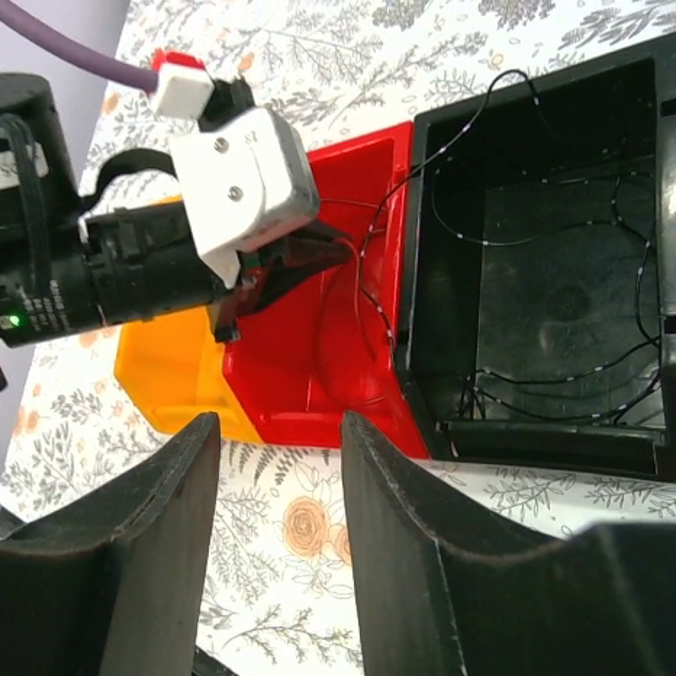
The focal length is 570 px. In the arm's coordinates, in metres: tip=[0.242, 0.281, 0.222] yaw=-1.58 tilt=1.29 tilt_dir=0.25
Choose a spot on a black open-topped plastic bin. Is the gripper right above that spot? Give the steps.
Black open-topped plastic bin: pixel (550, 319)
Spot straight below the gripper: (541, 486)
Gap right in the image ≈ 0.018 m
Gap up in the image ≈ 0.087 m
Image right, in the arm's axes = (cos(yaw), sin(yaw)) = (cos(-1.58), sin(-1.58)) = (-0.009, -1.000)
Image up, in the arm's axes = (-sin(yaw), cos(yaw)) = (1.000, -0.009)
Move = gap right × image right + gap up × image up = 0.018 × (-0.009, -1.000) + 0.087 × (1.000, -0.009) = (0.087, -0.019) m
Target = tip + move = (0.242, 0.281) + (0.087, -0.019) = (0.329, 0.262) m
Length of the move = √(0.087² + (-0.019)²) = 0.089 m
Lined up (within 0.02 m)? 0.089 ≥ 0.02, so no
